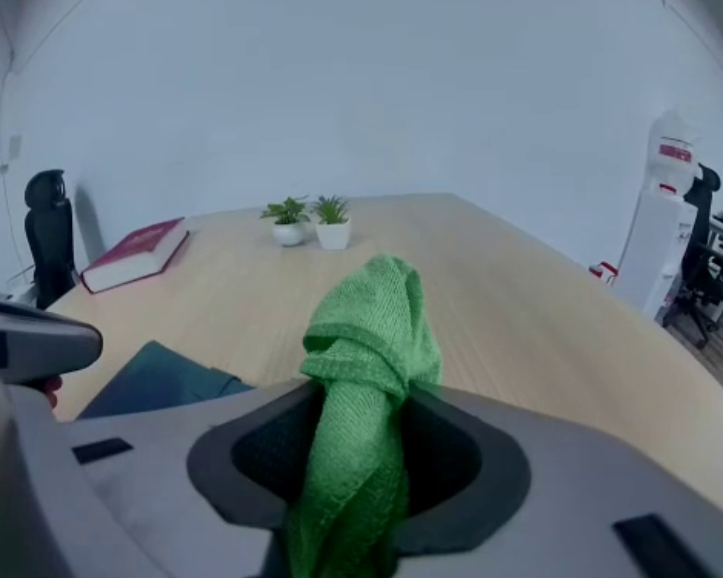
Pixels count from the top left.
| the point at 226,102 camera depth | 63.8 centimetres. |
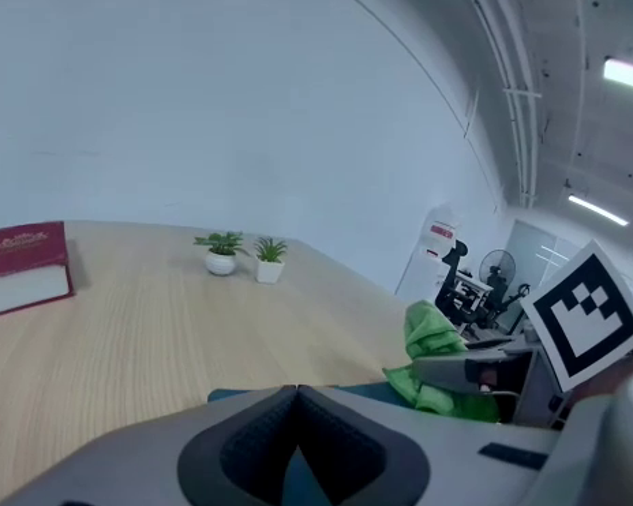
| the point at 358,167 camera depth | 115.5 centimetres. |
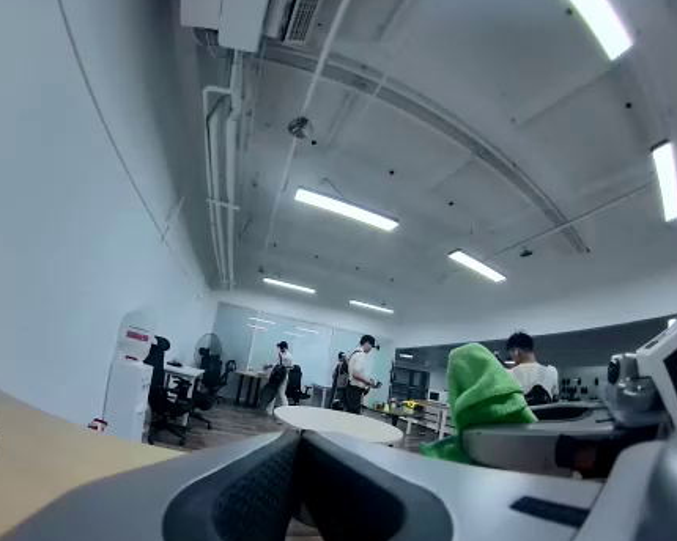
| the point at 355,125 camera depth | 267.9 centimetres. |
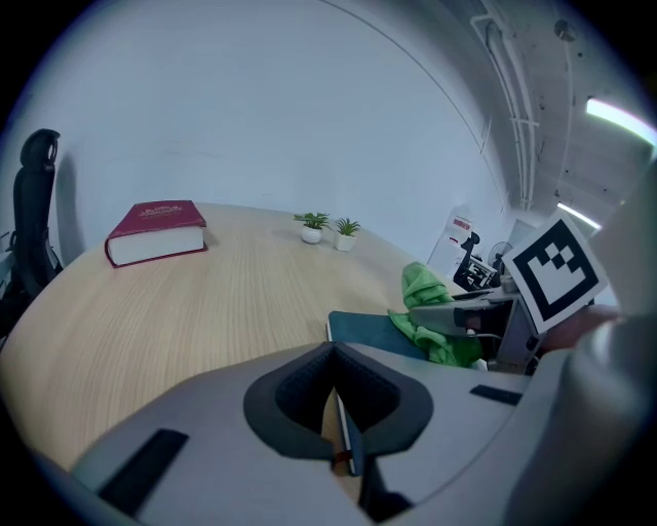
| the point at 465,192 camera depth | 146.4 centimetres. |
